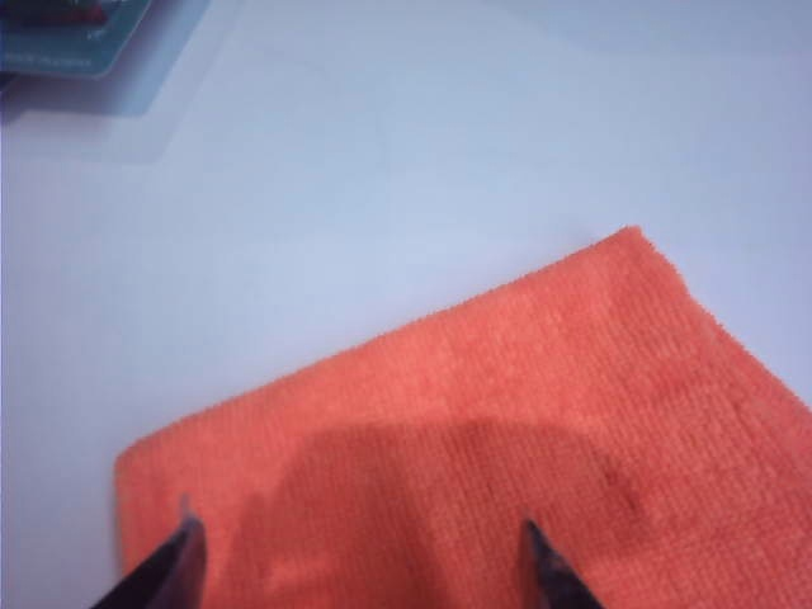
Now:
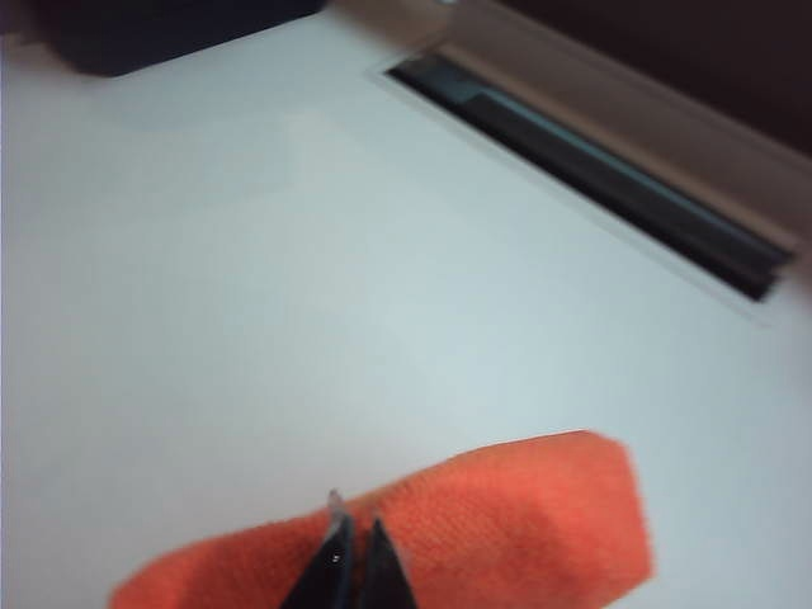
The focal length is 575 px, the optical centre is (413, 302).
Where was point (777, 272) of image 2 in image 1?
out of view
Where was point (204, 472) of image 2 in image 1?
out of view
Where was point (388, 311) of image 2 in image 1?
out of view
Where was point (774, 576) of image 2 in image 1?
out of view
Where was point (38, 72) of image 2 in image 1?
out of view
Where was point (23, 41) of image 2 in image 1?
out of view
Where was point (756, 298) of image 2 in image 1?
out of view
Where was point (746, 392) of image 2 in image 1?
out of view
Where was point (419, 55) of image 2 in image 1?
out of view
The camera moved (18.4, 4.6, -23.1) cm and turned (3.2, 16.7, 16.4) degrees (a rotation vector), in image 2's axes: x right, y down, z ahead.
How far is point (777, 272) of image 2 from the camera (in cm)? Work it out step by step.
Match in image 1: out of view, so can't triangulate
Estimated depth ≈ 42.8 cm
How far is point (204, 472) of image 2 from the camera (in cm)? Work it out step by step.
Match in image 1: out of view, so can't triangulate
Estimated depth ≈ 32.1 cm
